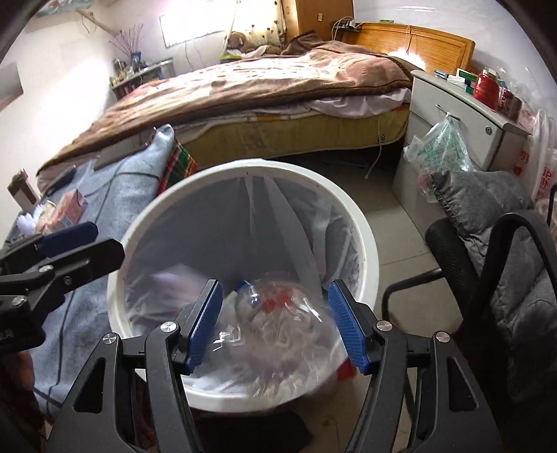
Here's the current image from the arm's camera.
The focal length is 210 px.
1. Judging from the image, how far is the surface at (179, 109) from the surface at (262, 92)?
29.6 cm.
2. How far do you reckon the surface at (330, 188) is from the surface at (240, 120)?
56.8 cm.
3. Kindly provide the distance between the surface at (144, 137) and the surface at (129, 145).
3.7 cm.
